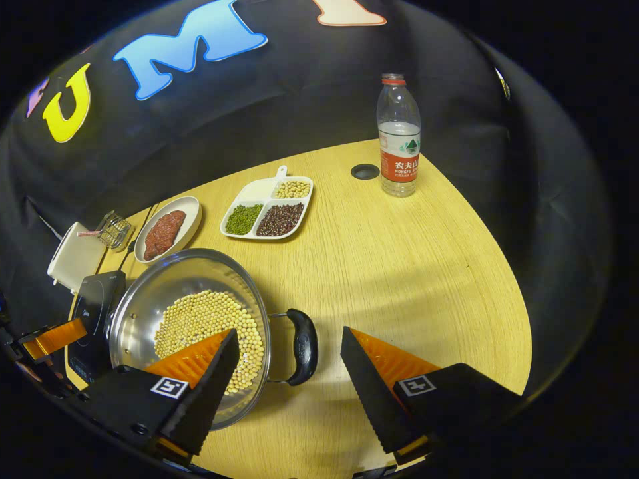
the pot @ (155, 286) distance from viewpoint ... 0.25m
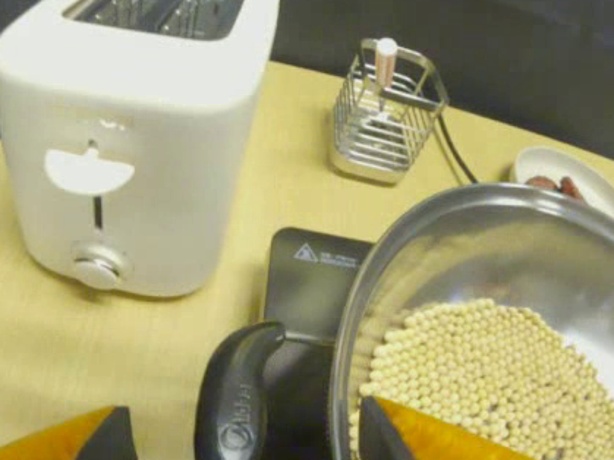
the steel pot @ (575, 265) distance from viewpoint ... 0.27m
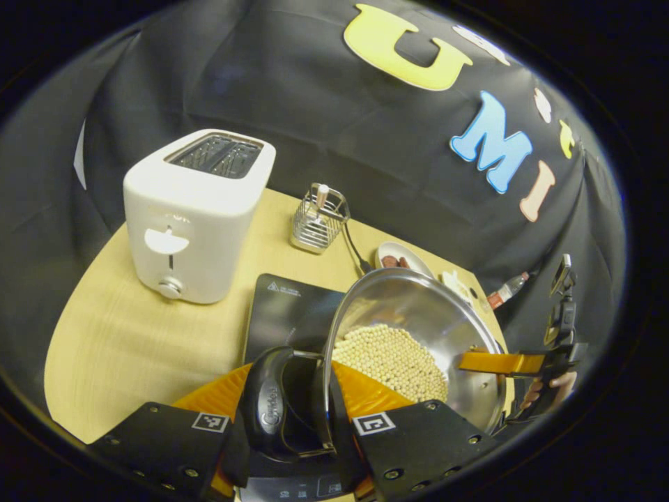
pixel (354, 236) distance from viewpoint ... 0.57m
